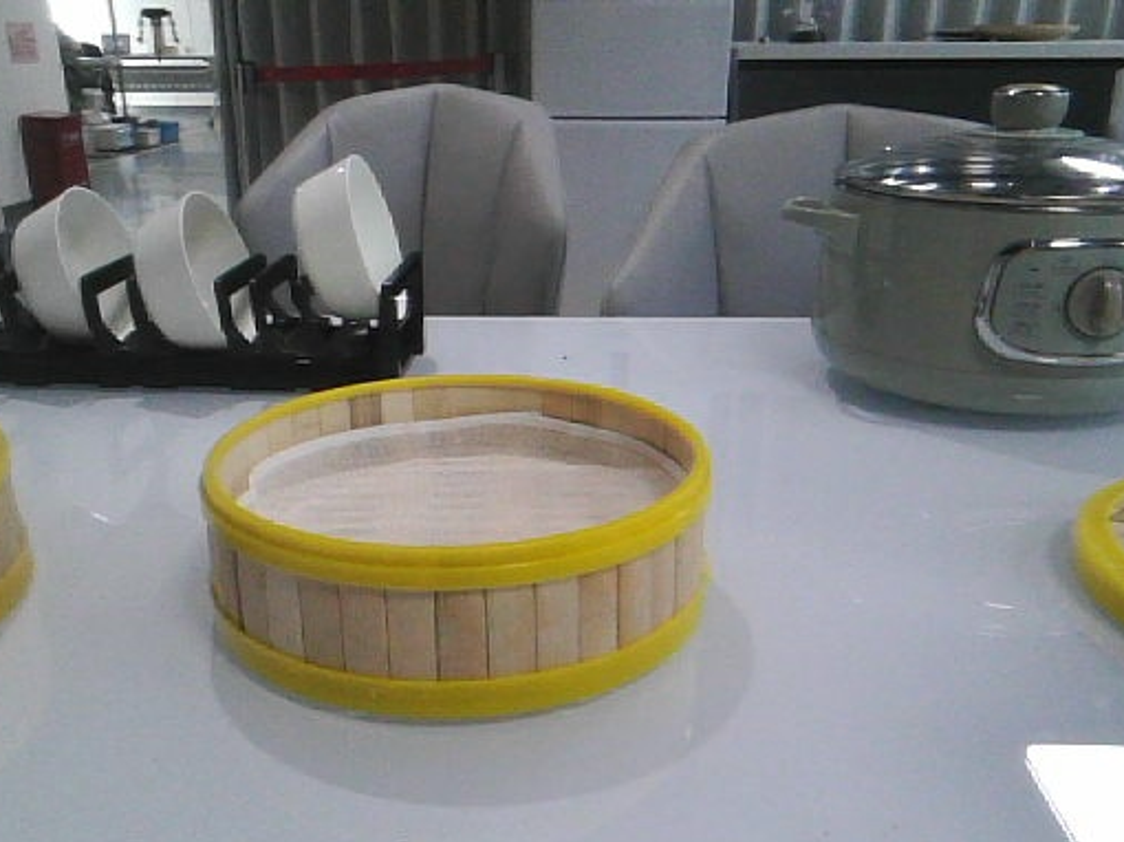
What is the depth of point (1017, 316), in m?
0.638
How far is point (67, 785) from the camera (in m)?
0.372
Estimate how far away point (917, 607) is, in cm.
48.7
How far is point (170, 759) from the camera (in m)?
0.387
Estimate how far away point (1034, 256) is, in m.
0.628
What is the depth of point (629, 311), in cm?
102.0
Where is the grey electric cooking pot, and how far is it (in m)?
(1021, 311), 0.636 m
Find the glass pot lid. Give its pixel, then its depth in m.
(1030, 153), 0.698 m
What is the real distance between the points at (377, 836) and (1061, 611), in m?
0.318
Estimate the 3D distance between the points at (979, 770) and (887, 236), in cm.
41.0
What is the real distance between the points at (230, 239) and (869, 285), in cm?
46.9
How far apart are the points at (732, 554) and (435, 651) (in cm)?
20.0
